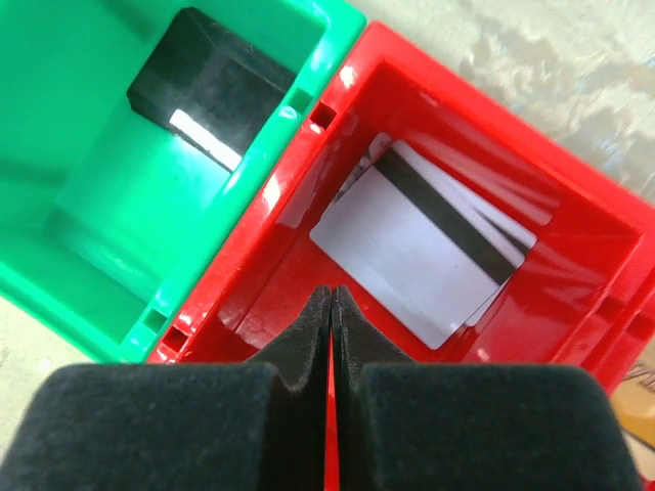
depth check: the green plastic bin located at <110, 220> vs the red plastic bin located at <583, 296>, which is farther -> the green plastic bin
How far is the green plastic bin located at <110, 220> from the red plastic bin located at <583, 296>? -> around 8.8 inches
